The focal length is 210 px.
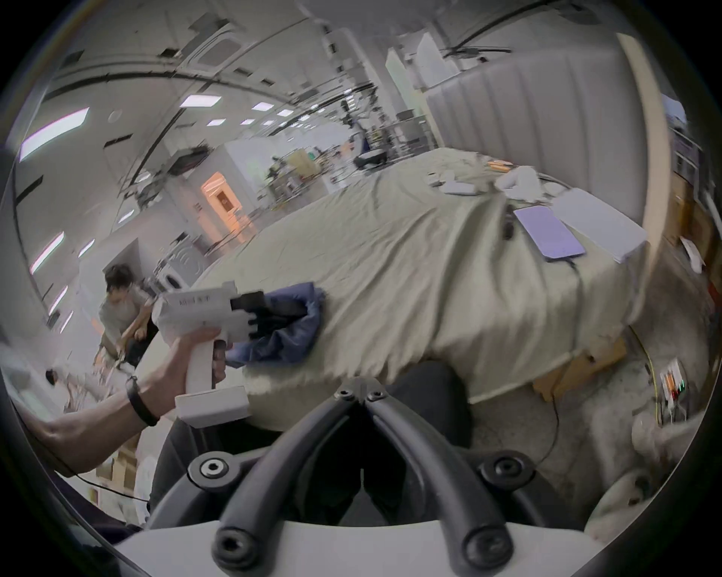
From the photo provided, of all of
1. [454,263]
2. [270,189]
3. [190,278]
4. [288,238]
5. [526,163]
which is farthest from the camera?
[270,189]

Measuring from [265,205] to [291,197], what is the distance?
54.35 inches

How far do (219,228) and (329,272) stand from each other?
8202 mm

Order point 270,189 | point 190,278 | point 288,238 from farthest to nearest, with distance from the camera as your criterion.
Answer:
point 270,189 > point 190,278 > point 288,238

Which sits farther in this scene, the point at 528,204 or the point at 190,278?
the point at 190,278

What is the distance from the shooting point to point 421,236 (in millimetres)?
424

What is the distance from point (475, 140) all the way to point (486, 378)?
852mm

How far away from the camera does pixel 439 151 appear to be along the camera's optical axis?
0.933m

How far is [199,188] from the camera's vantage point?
5.644 m

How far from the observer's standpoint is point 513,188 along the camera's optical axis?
36.8 cm

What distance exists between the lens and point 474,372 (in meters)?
0.254

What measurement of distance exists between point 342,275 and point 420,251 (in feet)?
0.543

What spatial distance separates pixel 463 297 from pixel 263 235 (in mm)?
1133

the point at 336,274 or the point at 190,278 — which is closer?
the point at 336,274

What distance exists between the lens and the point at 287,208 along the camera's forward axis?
470.4 cm

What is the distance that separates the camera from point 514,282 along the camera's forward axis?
0.812ft

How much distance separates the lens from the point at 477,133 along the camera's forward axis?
588 mm

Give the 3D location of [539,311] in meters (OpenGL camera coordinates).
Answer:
(0.225, -0.029, -0.208)

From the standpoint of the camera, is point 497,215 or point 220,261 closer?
point 497,215

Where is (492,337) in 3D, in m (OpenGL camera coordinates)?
(0.162, -0.060, -0.229)

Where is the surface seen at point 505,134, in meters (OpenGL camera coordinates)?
(0.452, 0.483, -0.447)

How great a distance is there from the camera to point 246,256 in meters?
0.943

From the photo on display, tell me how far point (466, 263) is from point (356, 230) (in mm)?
342
